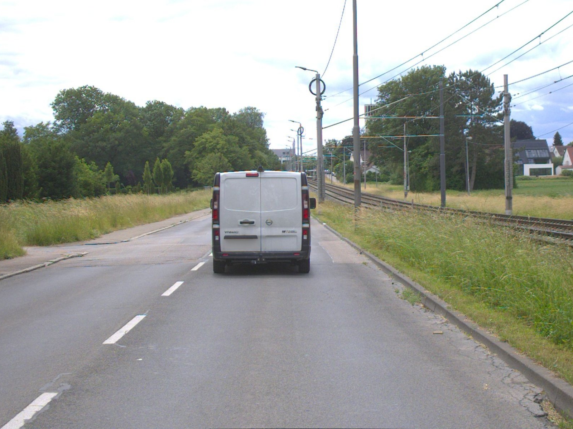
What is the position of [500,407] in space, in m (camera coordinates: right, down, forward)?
(1.54, 1.38, 8.82)

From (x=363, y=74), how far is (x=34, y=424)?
33.1 metres

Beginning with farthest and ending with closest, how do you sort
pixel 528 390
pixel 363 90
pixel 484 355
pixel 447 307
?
pixel 363 90 > pixel 447 307 > pixel 484 355 > pixel 528 390

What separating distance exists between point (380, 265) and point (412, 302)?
8.54 meters

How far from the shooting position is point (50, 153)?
73190 millimetres

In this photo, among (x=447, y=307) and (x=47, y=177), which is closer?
(x=447, y=307)

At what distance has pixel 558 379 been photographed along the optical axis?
31.1ft

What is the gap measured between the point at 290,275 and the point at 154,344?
1042 cm

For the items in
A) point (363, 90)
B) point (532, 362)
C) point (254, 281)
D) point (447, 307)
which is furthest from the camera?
point (363, 90)

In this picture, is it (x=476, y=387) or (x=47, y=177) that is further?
(x=47, y=177)

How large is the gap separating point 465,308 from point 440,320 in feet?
1.35

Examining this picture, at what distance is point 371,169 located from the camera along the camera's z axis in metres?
40.8

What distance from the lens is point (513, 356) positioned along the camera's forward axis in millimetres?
10985

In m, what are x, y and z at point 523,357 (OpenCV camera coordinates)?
(2.09, 1.25, 10.80)

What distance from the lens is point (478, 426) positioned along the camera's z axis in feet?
26.7

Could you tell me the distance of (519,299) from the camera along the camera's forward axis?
45.9ft

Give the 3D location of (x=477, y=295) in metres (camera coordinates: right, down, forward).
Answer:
(2.47, 1.04, 15.84)

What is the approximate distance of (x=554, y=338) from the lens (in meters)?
11.7

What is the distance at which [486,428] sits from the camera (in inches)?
319

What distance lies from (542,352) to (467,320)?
337 cm

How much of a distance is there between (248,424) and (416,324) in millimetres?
6414

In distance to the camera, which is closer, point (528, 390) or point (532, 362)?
point (528, 390)

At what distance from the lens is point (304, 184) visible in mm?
22044
